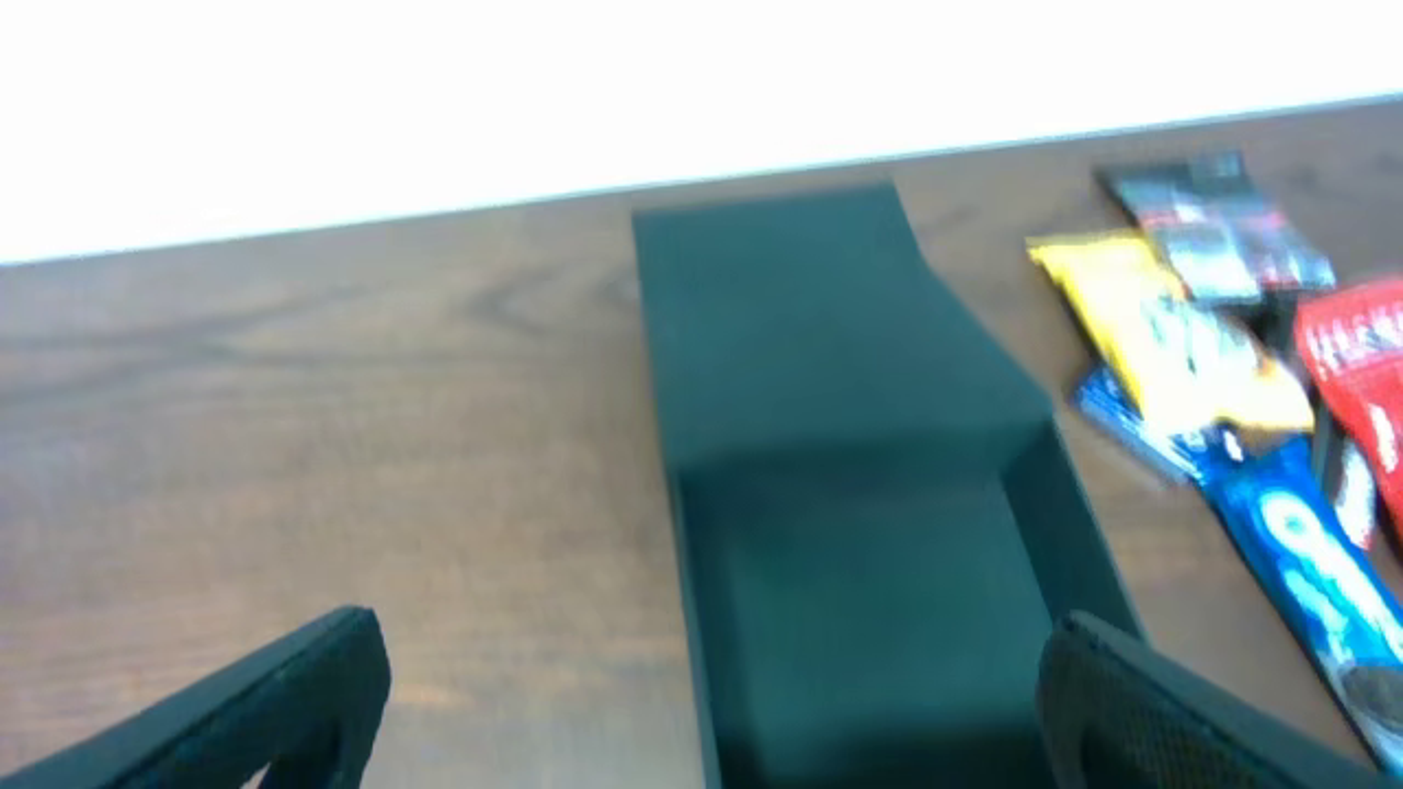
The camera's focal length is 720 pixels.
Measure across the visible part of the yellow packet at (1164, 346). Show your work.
Actual span ≈ 18.2 cm
Endpoints: (1050, 239), (1251, 428)
Span in the image = √((1251 − 1050)² + (428 − 239)²) = 276 px
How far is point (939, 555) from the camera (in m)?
0.403
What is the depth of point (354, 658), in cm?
8.8
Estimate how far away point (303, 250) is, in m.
0.518
